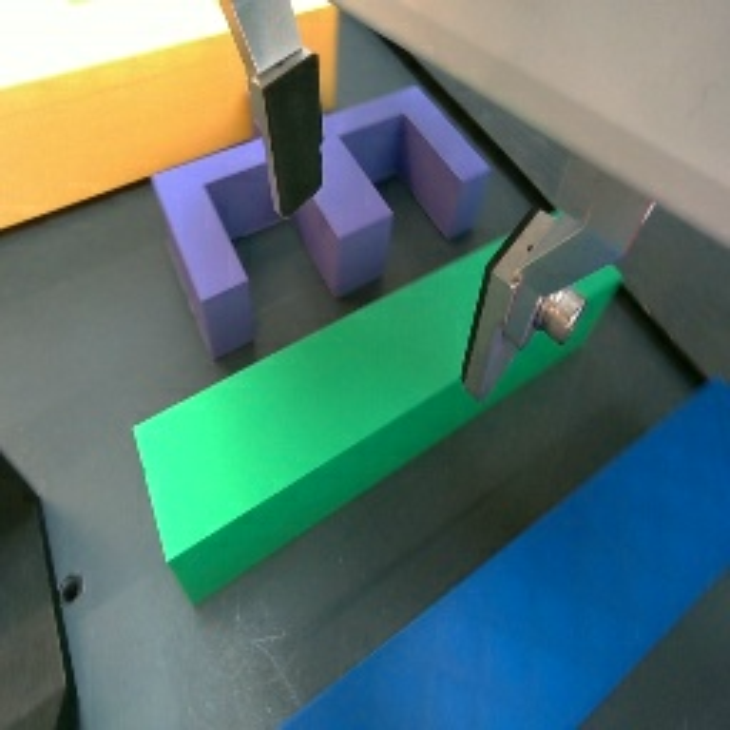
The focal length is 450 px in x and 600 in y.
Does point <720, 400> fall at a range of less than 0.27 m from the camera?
yes
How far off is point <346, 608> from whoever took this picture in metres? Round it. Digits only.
0.16
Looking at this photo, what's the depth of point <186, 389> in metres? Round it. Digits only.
0.19
